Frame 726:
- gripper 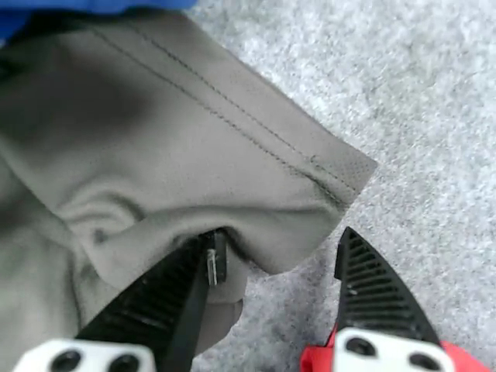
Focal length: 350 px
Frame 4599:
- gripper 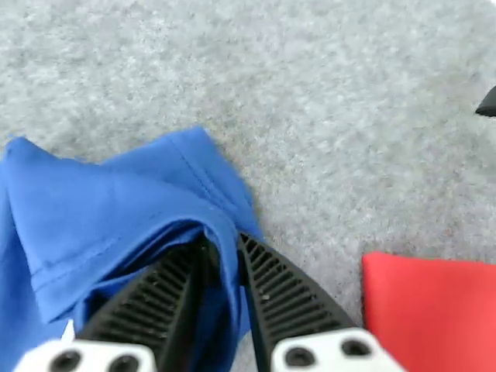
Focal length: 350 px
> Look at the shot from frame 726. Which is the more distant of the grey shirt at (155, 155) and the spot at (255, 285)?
spot at (255, 285)
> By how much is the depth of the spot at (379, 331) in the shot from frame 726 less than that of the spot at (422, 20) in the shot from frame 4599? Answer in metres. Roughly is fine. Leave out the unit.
0.22
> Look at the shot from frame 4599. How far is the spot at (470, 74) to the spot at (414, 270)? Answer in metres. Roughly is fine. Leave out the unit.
0.19
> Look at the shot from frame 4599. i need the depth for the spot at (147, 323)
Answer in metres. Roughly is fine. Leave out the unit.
0.08
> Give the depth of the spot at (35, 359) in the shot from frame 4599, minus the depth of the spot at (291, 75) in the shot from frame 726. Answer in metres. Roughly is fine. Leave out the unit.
-0.05
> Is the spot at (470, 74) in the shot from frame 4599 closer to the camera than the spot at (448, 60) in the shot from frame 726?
No.
